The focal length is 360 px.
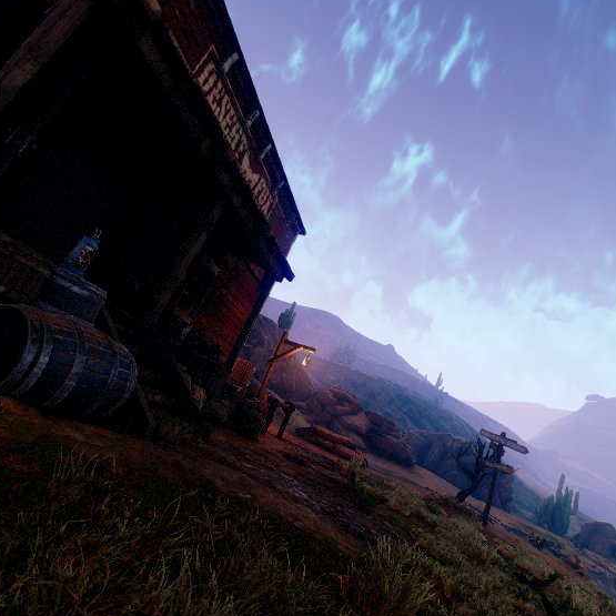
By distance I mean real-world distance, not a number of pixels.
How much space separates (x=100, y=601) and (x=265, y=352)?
2947cm

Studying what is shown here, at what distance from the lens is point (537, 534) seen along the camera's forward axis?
93.0 ft

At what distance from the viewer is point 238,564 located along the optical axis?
149 centimetres

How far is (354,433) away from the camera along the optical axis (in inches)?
1038

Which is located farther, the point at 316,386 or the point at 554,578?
the point at 316,386

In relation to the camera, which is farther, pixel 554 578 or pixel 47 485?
pixel 554 578

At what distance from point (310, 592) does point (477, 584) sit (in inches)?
153

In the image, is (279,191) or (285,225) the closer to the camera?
(279,191)

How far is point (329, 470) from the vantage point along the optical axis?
7.89 meters

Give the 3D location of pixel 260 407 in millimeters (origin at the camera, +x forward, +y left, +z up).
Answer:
(6921, 925, -1900)

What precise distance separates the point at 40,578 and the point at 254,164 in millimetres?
10135

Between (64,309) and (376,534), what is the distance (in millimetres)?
3912

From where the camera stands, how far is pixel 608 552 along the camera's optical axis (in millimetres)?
34458

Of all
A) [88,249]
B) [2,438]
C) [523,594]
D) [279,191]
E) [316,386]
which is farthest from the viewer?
[316,386]

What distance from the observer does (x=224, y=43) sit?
733cm

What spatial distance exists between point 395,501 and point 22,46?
28.3 feet

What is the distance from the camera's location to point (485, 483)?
33.0m

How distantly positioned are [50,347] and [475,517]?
13198 mm

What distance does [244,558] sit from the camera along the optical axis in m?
1.48

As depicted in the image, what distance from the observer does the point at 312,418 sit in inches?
1053

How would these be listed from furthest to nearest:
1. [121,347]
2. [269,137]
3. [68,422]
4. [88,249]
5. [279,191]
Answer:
[279,191] > [269,137] > [88,249] > [121,347] > [68,422]

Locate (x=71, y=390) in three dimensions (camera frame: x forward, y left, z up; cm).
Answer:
(237, 157, -54)

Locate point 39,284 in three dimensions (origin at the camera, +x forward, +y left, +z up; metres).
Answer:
(2.68, 2.05, 0.19)
